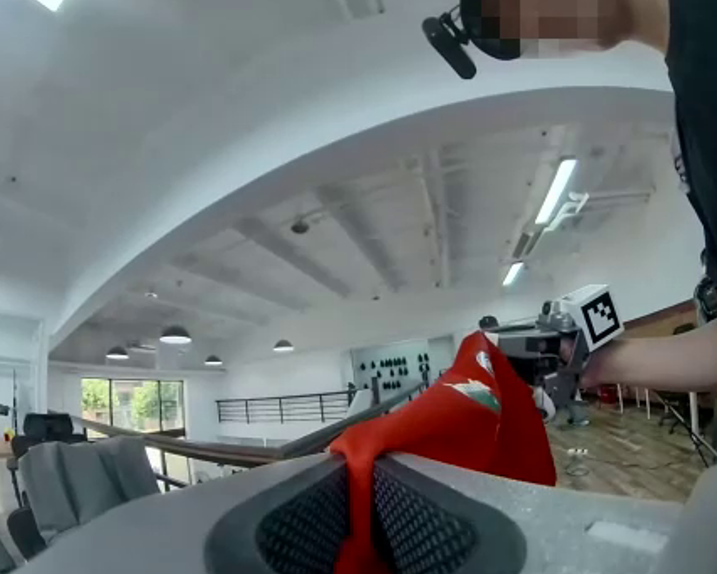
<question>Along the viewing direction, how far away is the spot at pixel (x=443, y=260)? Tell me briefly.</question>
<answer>The spot at pixel (x=443, y=260) appears at a camera distance of 5.034 m.</answer>
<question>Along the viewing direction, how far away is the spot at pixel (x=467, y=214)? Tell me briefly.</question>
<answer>The spot at pixel (x=467, y=214) appears at a camera distance of 3.911 m.</answer>
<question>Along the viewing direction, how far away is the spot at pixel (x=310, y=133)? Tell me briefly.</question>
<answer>The spot at pixel (x=310, y=133) appears at a camera distance of 1.122 m.</answer>
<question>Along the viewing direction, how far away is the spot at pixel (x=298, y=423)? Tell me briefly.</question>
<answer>The spot at pixel (x=298, y=423) appears at a camera distance of 6.180 m.</answer>
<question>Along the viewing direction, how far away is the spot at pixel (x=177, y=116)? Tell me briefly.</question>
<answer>The spot at pixel (x=177, y=116) appears at a camera distance of 1.920 m.</answer>
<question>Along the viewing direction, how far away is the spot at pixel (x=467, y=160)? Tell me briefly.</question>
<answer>The spot at pixel (x=467, y=160) appears at a camera distance of 2.907 m.</answer>
